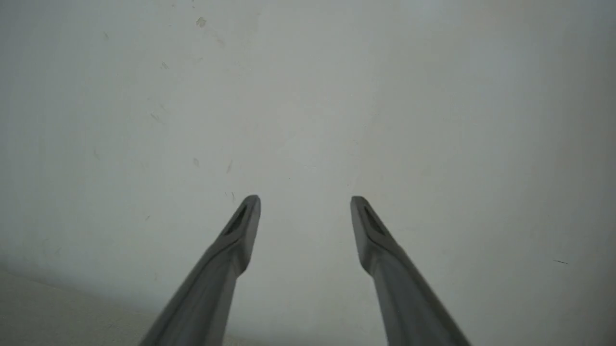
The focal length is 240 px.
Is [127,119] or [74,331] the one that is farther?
[127,119]

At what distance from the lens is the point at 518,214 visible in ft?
1.387

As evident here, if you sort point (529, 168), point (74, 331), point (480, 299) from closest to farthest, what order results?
point (74, 331), point (529, 168), point (480, 299)

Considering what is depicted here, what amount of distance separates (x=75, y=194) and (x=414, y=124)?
0.664m

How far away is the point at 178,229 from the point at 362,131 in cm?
39.9

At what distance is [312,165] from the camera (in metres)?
0.426

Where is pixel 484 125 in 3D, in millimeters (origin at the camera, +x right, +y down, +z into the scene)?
(303, -80, 396)

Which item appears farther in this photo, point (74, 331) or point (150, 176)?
point (150, 176)

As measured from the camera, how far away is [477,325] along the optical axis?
470mm

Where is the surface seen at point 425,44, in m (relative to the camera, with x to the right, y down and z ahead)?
(0.192, -0.206, 0.376)

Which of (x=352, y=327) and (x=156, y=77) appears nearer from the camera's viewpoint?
(x=156, y=77)

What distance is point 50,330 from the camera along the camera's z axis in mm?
304

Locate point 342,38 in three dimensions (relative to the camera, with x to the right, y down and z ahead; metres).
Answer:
(0.059, -0.218, 0.384)

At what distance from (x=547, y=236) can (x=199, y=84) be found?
2.285ft

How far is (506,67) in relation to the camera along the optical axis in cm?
37.5

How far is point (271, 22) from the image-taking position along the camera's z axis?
38.8 cm

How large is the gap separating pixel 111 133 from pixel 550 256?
34.10 inches

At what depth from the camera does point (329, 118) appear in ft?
1.340

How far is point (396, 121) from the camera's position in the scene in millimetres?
403

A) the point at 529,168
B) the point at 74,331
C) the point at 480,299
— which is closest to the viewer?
the point at 74,331

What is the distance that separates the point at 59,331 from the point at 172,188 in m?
0.255

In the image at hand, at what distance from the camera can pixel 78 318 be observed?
1.113 feet

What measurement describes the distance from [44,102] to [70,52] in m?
0.112
